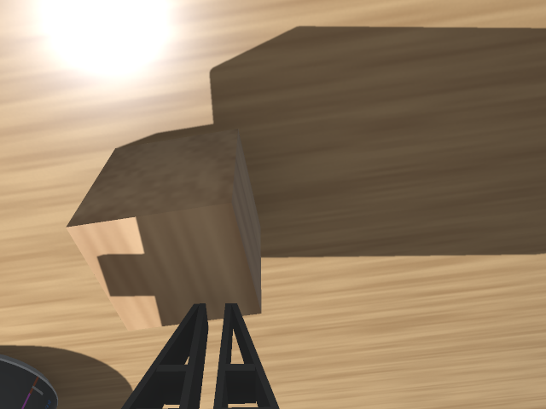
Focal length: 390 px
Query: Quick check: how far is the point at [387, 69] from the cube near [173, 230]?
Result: 7.4 centimeters
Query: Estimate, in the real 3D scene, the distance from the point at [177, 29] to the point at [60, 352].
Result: 15.8 centimeters
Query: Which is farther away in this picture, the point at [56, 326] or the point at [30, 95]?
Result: The point at [56, 326]
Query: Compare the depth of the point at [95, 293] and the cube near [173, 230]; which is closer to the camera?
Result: The cube near [173, 230]
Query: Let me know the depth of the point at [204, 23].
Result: 10.3 centimeters
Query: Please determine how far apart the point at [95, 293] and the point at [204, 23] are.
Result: 11.6 centimeters
